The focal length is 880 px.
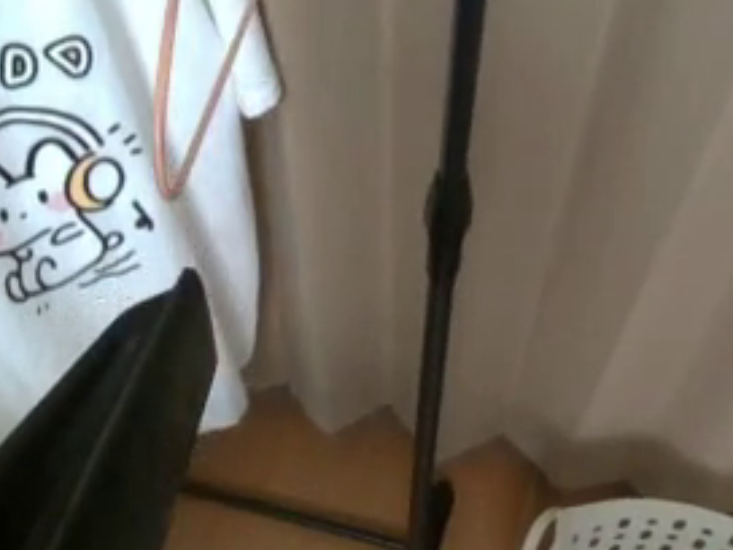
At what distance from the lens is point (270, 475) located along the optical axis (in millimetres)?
1397

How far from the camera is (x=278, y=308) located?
1.211 m

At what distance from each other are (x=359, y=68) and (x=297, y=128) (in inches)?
3.54

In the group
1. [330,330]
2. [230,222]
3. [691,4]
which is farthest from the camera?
[330,330]

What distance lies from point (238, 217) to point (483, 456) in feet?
2.262

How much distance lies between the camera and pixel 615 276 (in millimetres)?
977

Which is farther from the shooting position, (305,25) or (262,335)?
(262,335)

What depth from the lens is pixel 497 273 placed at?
1.048 metres

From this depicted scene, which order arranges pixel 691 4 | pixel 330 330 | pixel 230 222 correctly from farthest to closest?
pixel 330 330 > pixel 230 222 > pixel 691 4

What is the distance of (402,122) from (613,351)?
38.2cm

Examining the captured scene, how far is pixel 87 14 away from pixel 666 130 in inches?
20.18

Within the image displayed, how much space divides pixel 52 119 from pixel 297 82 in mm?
255

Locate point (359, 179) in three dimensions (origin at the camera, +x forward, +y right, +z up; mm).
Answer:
(1033, -5, 110)

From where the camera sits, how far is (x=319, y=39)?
2.878ft

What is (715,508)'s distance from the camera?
49.68 inches

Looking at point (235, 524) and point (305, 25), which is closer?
point (305, 25)

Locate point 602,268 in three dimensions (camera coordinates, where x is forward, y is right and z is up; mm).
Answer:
(991, 276, 8)

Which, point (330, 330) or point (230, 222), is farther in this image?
point (330, 330)

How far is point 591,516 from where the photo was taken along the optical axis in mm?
982

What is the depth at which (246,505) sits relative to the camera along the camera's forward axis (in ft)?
4.442

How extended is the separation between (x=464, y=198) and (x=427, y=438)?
1.126 feet

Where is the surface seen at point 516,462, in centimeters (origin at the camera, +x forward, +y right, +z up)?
(142.1, 25.3, -31.7)

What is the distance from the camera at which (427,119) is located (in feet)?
3.063
